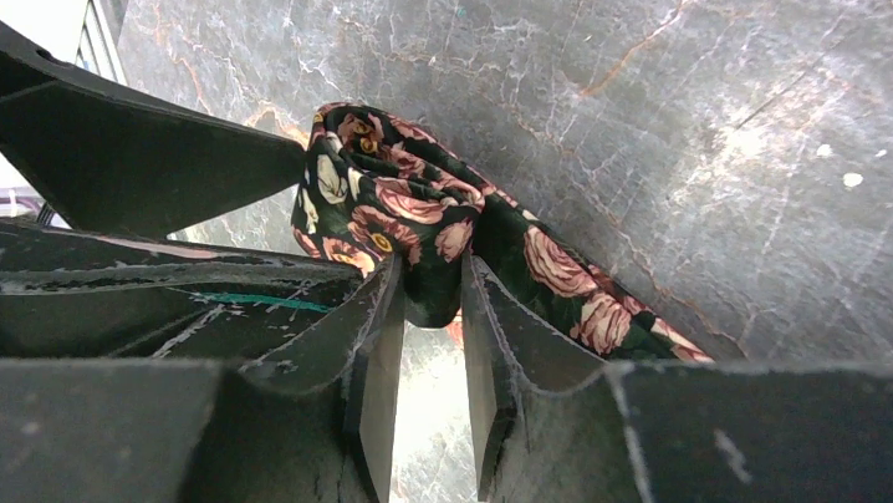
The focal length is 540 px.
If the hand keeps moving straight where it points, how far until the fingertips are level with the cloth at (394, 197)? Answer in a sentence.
The approach-axis offset between the TCP and the cloth at (394, 197) is 0.9 centimeters.
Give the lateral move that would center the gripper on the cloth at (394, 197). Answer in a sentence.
In the left-right direction, the cloth at (394, 197) is displaced from the claw by 1.0 centimeters to the left.
